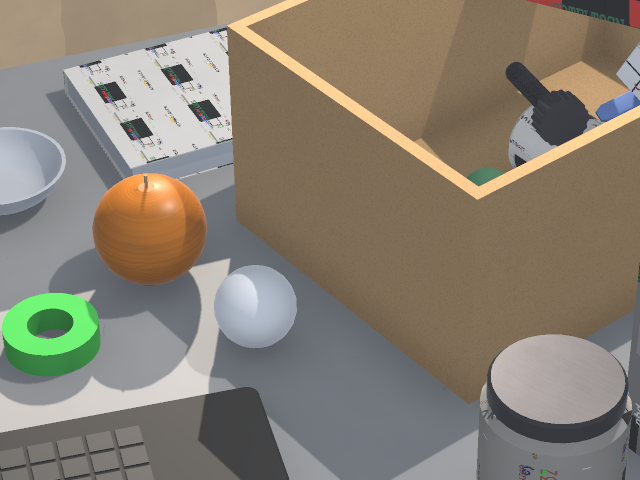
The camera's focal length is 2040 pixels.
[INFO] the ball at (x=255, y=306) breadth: 6cm
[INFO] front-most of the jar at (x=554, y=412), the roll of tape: The jar
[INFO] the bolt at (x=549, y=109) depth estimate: 145cm
